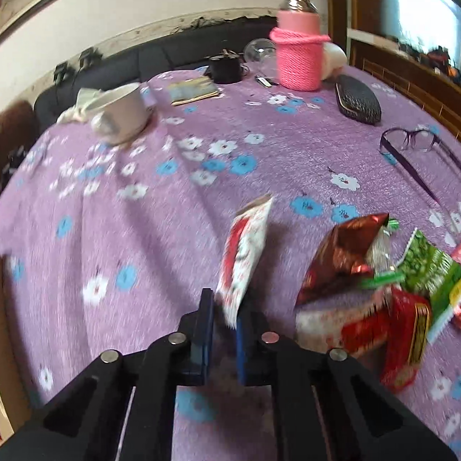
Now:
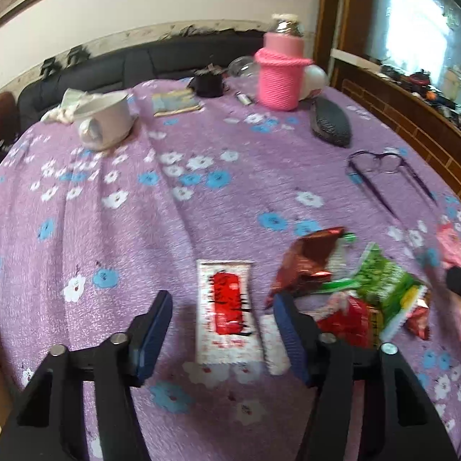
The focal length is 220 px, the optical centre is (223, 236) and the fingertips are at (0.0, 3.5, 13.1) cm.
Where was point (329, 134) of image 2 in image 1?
[358, 112]
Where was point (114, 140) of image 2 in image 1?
[130, 132]
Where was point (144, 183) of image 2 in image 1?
[163, 173]
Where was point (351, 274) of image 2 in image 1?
[395, 265]
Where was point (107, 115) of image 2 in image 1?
[120, 107]
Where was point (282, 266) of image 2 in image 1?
[316, 257]
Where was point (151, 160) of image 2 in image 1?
[169, 147]
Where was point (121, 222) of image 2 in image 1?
[141, 218]
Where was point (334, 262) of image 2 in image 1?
[377, 252]
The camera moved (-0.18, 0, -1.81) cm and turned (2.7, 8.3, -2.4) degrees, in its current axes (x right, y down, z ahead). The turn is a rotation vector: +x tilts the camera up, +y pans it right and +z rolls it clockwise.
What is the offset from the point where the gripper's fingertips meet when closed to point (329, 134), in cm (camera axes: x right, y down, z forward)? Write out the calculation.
In image 1: (358, 112)
Lens distortion: too large to triangulate
Depth ≈ 25.7 cm
Right of the camera ≈ 14.8 cm
Down from the camera ≈ -14.2 cm
Offset = (right, down, depth) − fingertips = (14.8, -14.2, 25.7) − (0.0, 3.5, 13.1) = (14.8, -17.7, 12.6) cm
Between the fingers? no
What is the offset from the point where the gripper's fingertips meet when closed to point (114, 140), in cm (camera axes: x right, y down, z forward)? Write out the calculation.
In image 1: (130, 132)
Lens distortion: too large to triangulate
Depth ≈ 25.2 cm
Right of the camera ≈ -14.8 cm
Down from the camera ≈ -13.1 cm
Offset = (right, down, depth) − fingertips = (-14.8, -13.1, 25.2) − (0.0, 3.5, 13.1) = (-14.8, -16.6, 12.1) cm
Between the fingers? no
